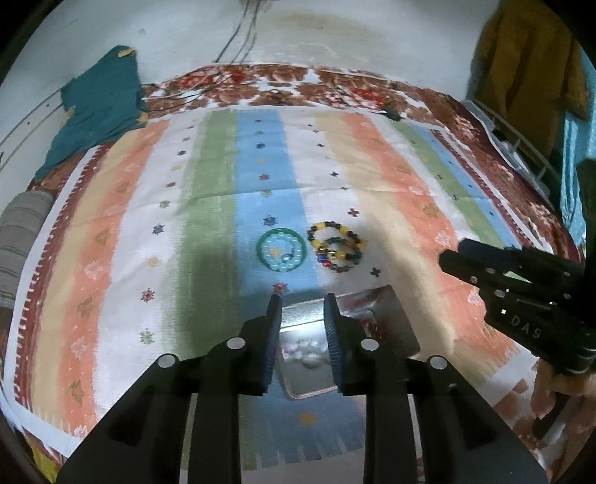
Operator: I need to know which of the point at (454, 91) and the point at (304, 424) is farther from the camera.
Robot: the point at (454, 91)
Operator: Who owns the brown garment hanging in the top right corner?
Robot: I can't tell who owns it from the photo.
Operator: Distance of the striped cloth at pixel (209, 238) from the lens in centimeters?
Robot: 32.6 centimetres
Operator: Can you tell how far the tin at pixel (308, 350) is from the camera in centimeters?
Robot: 25.0 centimetres
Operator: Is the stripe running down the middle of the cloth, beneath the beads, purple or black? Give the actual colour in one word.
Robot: Blue
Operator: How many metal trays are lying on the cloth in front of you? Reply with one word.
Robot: One
